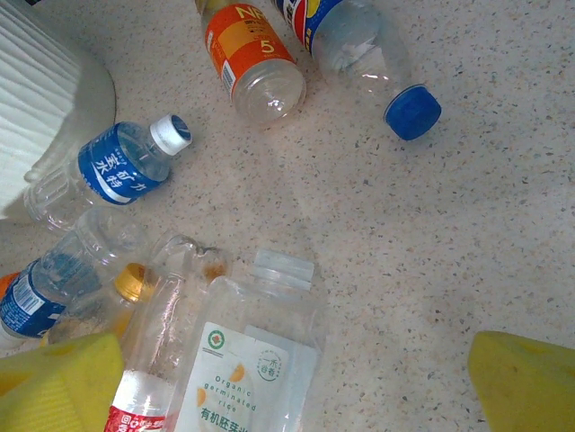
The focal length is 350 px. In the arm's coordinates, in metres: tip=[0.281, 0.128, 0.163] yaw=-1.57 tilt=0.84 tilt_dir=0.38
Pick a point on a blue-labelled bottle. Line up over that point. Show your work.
Blue-labelled bottle: pixel (352, 40)
Going straight down, the gripper lands at: (386, 338)
Gap right in the image ≈ 0.005 m, ignoring height (the point only appears left of the landing spot because of the viewpoint)
Gap up in the image ≈ 0.184 m
Image right, in the arm's axes = (cos(yaw), sin(yaw)) = (cos(-1.57), sin(-1.57)) = (0.001, -1.000)
Image up, in the arm's axes = (-sin(yaw), cos(yaw)) = (1.000, 0.001)
Move = gap right × image right + gap up × image up = 0.005 × (0.001, -1.000) + 0.184 × (1.000, 0.001) = (0.184, -0.005) m
Target = tip + move = (0.281, 0.128) + (0.184, -0.005) = (0.465, 0.123) m
Distance to move = √(0.184² + (-0.005)²) = 0.184 m
Lined up before the move (within 0.02 m)? 0.184 ≥ 0.02, so no
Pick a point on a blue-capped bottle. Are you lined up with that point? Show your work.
Blue-capped bottle: pixel (124, 162)
Going straight down, the gripper lands at: (386, 338)
Gap right in the image ≈ -0.187 m
Gap up in the image ≈ 0.137 m
Image right, in the arm's axes = (cos(yaw), sin(yaw)) = (cos(-1.57), sin(-1.57)) = (0.001, -1.000)
Image up, in the arm's axes = (-sin(yaw), cos(yaw)) = (1.000, 0.001)
Move = gap right × image right + gap up × image up = -0.187 × (0.001, -1.000) + 0.137 × (1.000, 0.001) = (0.137, 0.187) m
Target = tip + move = (0.281, 0.128) + (0.137, 0.187) = (0.418, 0.315) m
Distance to move = √(0.137² + 0.187²) = 0.232 m
Lined up (within 0.02 m)? 0.232 ≥ 0.02, so no
